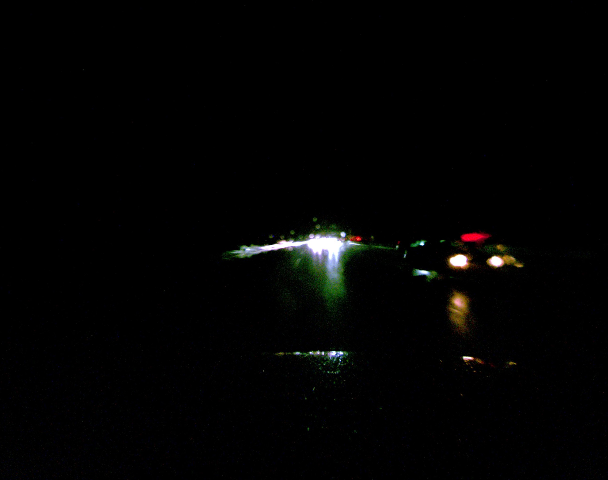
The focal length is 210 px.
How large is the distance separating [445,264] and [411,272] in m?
1.32

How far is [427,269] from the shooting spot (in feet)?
28.9

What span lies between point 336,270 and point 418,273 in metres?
3.95

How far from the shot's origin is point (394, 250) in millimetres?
11232

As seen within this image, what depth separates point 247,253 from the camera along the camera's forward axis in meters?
19.0

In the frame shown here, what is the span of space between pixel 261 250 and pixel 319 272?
14623 millimetres

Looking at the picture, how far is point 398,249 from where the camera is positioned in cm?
1108

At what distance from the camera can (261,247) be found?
81.7 feet

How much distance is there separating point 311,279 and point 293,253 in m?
18.4

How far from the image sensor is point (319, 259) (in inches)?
695

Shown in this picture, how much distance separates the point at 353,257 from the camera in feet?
59.6

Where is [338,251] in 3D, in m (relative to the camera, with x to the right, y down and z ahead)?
(4.33, 1.18, 27.55)

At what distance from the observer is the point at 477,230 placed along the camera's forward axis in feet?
165

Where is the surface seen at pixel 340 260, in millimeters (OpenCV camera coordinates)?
(2781, 1395, 16602)

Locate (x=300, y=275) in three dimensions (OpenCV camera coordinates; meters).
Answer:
(-0.21, 1.57, 10.29)

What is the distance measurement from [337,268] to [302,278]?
11.6ft

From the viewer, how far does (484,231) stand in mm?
49227
